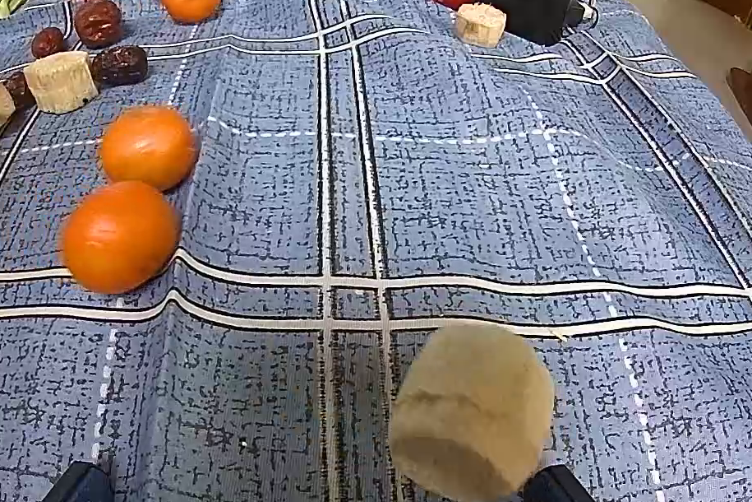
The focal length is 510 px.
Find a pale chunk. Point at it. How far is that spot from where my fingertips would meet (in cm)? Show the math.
Where the fingertips would meet: pixel (322, 460), depth ≈ 12.9 cm
Pale chunk: pixel (474, 413), depth ≈ 8.9 cm
Ahead = object depth - fingertip depth = 8.9 - 12.9 = -4.0 cm
Right of the fingertips ≈ 2.8 cm
Down from the fingertips ≈ -2.0 cm
Total distance = √(ahead² + right² + down²) = √((-4.0)² + 2.8² + (-2.0)²) = 5.3 cm
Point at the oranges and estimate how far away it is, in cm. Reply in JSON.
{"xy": [120, 235], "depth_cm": 12.0}
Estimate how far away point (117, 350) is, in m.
0.132
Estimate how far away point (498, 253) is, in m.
0.151
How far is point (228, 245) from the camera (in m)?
0.151
